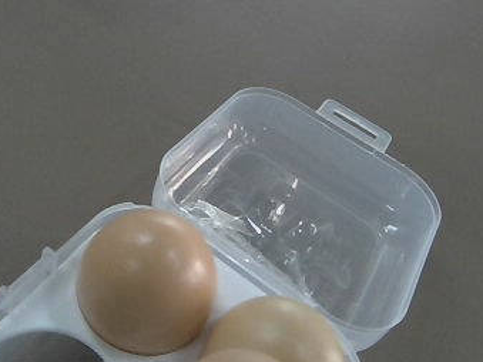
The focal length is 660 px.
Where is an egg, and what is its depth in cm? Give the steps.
Position in the image: (146, 288)
Edges: (126, 349), (168, 213)
Size in pixels = sqrt((168 - 126)^2 + (349 - 213)^2) = 142 px
Actual size: about 4.0 cm
Distance from the camera = focal length * actual size / size in pixels = 660 * 4.0 / 142 = 18.6 cm
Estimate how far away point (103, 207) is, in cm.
26.6
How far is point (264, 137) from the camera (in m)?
0.31
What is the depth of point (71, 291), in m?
0.20
